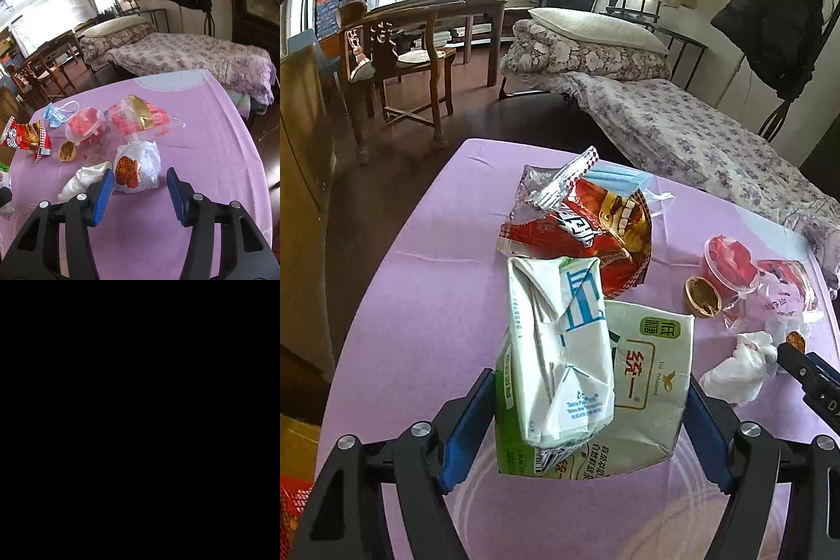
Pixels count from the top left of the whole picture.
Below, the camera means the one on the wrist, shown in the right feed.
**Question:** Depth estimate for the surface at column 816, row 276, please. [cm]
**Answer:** 25.9

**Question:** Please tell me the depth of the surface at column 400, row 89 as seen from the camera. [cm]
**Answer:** 154.1

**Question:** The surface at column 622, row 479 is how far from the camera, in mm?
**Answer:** 132

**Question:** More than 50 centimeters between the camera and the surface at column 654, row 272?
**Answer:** no

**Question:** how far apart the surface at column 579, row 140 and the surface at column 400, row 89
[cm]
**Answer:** 158.2

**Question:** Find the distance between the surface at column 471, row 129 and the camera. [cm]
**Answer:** 121.8

